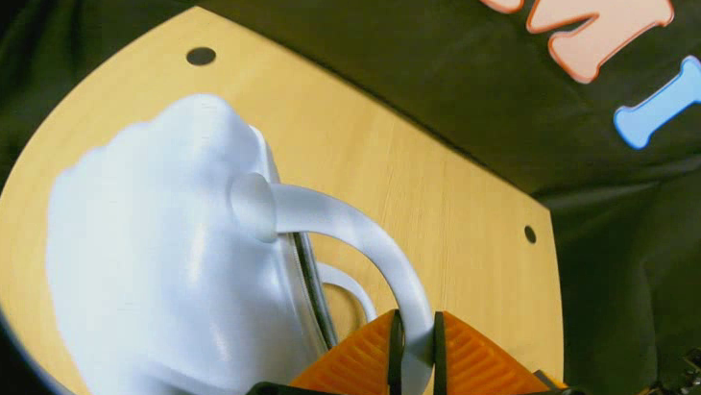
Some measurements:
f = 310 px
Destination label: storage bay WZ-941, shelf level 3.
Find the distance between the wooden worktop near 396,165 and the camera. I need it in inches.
22.4 in.
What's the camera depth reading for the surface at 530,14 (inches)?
13.1 in.
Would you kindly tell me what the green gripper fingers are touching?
The fingers are orange, not green; they're touching a curved handle.
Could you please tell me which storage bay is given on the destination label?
Storage bay WZ-941.
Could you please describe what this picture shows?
A gripper with ridged orange fingers holds the curved handle of a pale, bag-like object on a wooden surface, with colourful letter shapes against a dark backdrop.
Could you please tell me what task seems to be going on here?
The gripper seems to be grasping a pale, bag-like object by its handle.
